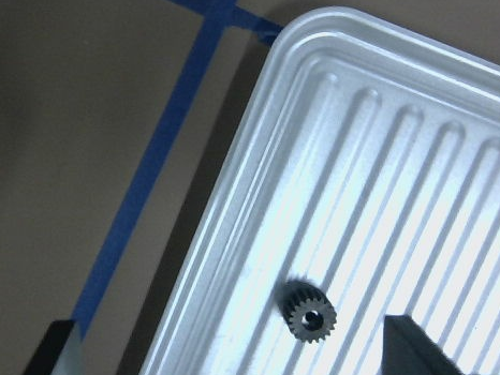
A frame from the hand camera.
Question: Give me the fingertip distance to the tiny black toothed bearing gear at <309, 311>. Use a full sentence.
Answer: The distance from the fingertips to the tiny black toothed bearing gear at <309, 311> is 67 millimeters.

